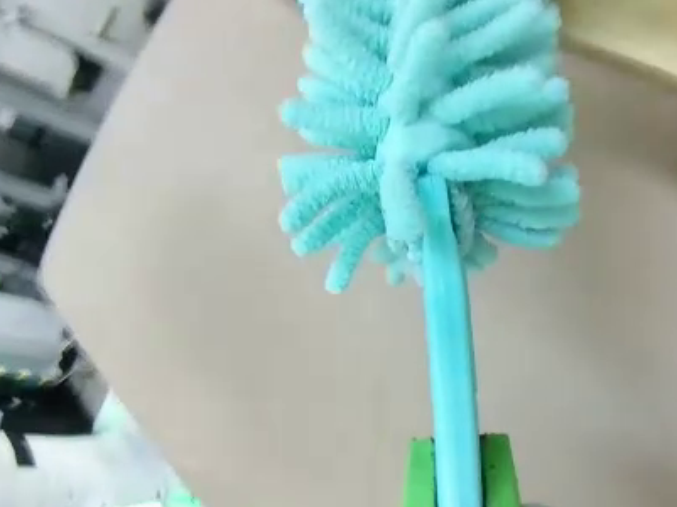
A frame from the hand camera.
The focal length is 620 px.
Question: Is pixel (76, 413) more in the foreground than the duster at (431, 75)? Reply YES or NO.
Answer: NO

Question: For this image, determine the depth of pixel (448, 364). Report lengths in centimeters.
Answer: Maybe 12.7 cm.

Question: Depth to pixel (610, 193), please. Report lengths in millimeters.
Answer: About 325 mm from the camera.

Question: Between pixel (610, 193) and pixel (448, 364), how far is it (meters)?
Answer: Close to 0.244 m.

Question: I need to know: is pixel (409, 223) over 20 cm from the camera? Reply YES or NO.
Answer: NO

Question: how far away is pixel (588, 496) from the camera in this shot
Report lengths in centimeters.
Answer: The depth is 29.3 cm.

